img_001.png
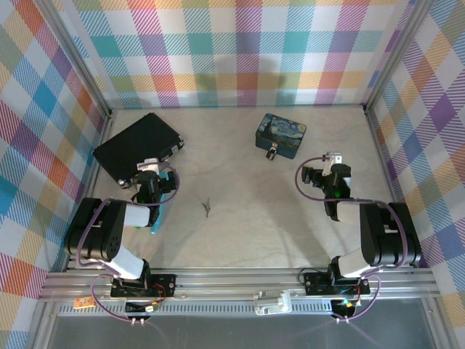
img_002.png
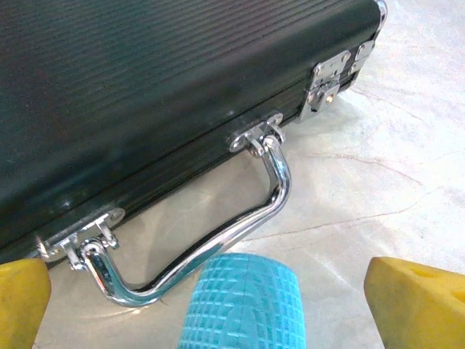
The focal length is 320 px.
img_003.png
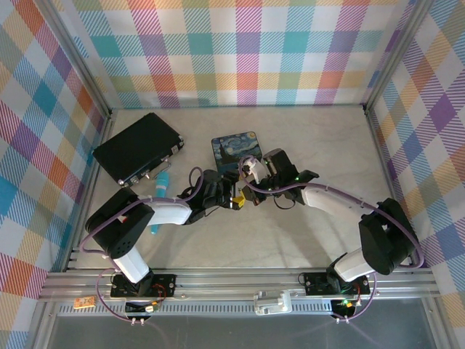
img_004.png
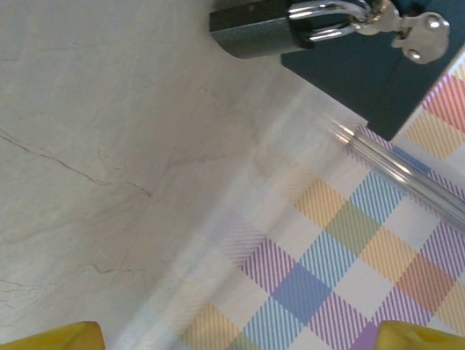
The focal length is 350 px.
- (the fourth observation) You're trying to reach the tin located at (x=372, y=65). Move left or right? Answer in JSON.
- {"result": "right"}
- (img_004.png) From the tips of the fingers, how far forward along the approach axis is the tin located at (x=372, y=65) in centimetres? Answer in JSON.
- {"result_cm": 8.0}
